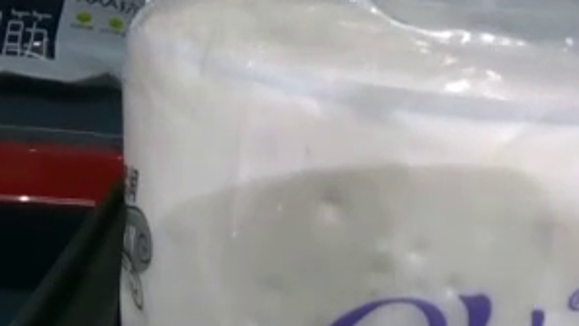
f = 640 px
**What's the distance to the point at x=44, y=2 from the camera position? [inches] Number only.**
16

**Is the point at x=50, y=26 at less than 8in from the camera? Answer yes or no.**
no

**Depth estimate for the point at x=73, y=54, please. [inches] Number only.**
15

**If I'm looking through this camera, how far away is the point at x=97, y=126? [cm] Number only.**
39

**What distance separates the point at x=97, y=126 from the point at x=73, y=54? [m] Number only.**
0.05

